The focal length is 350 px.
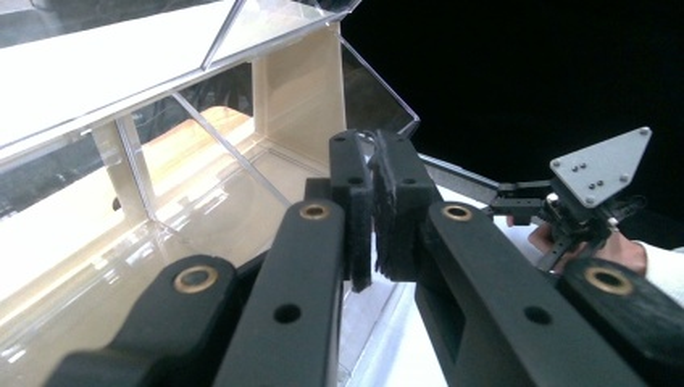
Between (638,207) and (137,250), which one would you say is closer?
(137,250)

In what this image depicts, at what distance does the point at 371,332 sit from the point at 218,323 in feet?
0.988

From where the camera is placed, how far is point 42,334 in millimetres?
180

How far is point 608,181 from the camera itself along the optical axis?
29.8 cm

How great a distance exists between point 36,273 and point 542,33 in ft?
3.678

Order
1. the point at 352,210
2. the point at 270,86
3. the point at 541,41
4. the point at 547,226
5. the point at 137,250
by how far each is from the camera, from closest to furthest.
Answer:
the point at 352,210
the point at 137,250
the point at 270,86
the point at 547,226
the point at 541,41

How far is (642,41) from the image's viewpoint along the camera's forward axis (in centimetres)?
83.4

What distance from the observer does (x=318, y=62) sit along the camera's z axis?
0.263 m

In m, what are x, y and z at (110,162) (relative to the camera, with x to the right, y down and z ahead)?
(-0.129, -0.018, 0.193)

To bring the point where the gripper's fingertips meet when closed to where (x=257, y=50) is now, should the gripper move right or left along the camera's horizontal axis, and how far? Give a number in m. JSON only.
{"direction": "left", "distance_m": 0.045}

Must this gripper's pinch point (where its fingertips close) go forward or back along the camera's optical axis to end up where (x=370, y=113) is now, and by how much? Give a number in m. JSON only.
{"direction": "forward", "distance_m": 0.154}

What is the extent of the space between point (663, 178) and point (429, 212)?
1.226 metres

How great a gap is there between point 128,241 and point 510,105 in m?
1.100

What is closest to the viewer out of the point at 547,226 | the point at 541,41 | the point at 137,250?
the point at 137,250

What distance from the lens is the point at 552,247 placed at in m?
0.333

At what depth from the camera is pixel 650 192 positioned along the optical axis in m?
0.985

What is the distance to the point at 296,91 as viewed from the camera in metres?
0.285

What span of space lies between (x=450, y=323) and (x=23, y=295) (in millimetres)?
226

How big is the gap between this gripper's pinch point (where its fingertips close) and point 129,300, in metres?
0.171

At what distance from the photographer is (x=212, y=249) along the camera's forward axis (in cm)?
23.2

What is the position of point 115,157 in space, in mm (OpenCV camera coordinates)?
(-126, -20, 193)

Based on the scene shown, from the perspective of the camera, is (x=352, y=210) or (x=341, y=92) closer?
(x=352, y=210)

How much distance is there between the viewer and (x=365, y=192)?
0.091 metres

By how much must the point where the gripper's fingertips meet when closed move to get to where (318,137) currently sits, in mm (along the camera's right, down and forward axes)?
(-25, -43, 190)

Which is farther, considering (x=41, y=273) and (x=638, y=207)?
(x=638, y=207)

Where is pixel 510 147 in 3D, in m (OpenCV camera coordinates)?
(0.543, -0.149, 1.125)

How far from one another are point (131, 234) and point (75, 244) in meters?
0.030
